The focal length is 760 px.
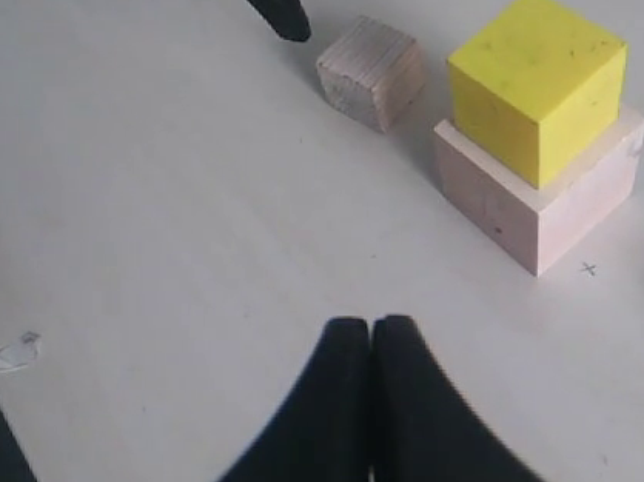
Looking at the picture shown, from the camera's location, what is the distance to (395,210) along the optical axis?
0.50 m

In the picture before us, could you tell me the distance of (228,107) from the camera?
580 mm

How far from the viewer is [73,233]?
1.829 ft

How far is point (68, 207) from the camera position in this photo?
0.57 m

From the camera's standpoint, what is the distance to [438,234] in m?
0.49

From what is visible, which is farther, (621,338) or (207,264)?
(207,264)

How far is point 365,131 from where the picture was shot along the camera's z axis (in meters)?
0.54

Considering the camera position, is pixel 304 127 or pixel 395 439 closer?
pixel 395 439

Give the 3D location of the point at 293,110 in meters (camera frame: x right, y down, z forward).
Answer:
(-0.022, -0.098, 0.563)

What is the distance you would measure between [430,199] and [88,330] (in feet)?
0.79

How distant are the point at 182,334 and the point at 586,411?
0.810ft

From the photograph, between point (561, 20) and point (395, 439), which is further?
point (561, 20)

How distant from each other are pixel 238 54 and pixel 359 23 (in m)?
0.13

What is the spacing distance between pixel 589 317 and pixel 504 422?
0.08 m

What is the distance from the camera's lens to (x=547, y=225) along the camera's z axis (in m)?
0.41

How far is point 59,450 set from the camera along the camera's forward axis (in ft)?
1.58

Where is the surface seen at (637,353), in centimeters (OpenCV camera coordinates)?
(17.4, 6.2, 42.2)

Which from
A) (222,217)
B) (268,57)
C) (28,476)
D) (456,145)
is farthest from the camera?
(268,57)

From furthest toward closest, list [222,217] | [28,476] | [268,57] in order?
1. [268,57]
2. [222,217]
3. [28,476]

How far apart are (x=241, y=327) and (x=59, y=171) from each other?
0.21 metres

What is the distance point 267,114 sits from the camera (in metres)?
0.57

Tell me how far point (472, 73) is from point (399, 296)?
0.534ft

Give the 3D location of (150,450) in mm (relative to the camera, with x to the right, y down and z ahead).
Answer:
(-100, 121, 468)
